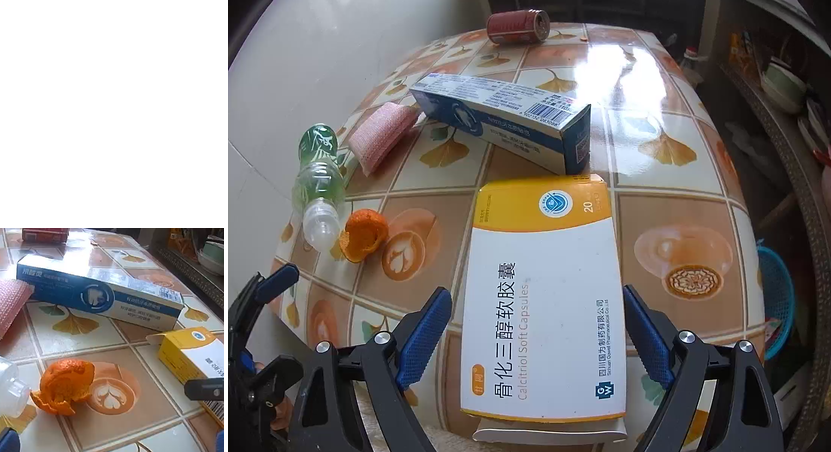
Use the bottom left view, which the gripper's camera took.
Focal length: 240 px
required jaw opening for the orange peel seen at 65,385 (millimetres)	38
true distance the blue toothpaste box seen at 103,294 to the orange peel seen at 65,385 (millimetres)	132
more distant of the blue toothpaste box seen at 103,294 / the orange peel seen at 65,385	blue toothpaste box
